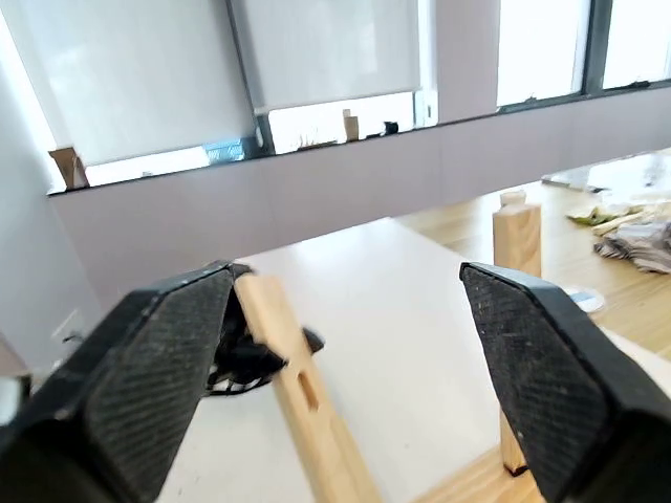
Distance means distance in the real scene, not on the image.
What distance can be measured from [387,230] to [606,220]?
0.536 meters

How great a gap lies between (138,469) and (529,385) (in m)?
0.080

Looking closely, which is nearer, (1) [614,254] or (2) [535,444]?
(2) [535,444]

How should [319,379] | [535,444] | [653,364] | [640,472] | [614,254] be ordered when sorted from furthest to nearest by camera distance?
[614,254] > [653,364] > [319,379] > [535,444] > [640,472]

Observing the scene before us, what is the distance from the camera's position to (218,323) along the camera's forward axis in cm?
9.2

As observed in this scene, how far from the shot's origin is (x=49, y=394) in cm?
5.0

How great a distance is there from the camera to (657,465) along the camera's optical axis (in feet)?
0.148

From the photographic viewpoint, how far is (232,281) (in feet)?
0.333

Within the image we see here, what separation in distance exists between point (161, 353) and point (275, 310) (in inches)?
8.34

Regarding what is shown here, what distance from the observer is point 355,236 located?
948 millimetres

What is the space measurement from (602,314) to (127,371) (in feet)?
2.015

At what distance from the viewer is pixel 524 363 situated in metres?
0.070

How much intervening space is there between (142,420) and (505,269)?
92 millimetres

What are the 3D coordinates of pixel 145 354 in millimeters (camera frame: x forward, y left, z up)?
(62, 38, -18)

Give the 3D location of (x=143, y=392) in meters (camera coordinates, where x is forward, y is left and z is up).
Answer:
(0.062, 0.038, -0.025)

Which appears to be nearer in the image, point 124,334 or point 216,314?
point 124,334

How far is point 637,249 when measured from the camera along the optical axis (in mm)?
595

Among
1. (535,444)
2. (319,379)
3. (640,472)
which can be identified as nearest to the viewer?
(640,472)

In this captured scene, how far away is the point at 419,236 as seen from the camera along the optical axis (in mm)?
870

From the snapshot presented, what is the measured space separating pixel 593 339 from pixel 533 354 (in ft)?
0.039

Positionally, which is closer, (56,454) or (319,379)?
(56,454)

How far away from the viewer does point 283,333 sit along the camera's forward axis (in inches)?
10.43

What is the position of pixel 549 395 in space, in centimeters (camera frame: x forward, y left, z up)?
(6.2, -4.1, -2.6)
